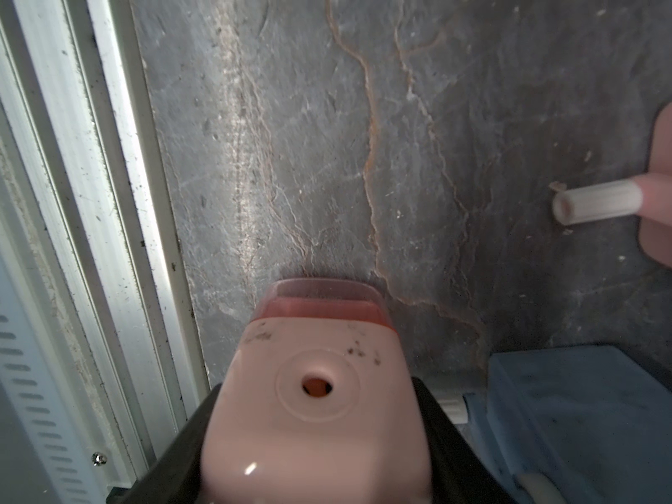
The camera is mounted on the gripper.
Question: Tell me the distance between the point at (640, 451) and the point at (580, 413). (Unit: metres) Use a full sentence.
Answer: Taking depth into account, the point at (640, 451) and the point at (580, 413) are 0.015 m apart.

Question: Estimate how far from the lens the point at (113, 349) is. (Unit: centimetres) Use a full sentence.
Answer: The distance from the camera to the point at (113, 349) is 15.1 cm.

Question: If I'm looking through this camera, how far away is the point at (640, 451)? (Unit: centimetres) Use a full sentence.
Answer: In this image, the depth of the point at (640, 451) is roughly 9.9 cm.

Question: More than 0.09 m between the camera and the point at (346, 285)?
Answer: yep

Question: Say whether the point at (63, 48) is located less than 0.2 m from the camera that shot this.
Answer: yep

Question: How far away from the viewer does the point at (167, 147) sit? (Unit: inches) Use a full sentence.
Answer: The point at (167, 147) sits 4.3 in from the camera.

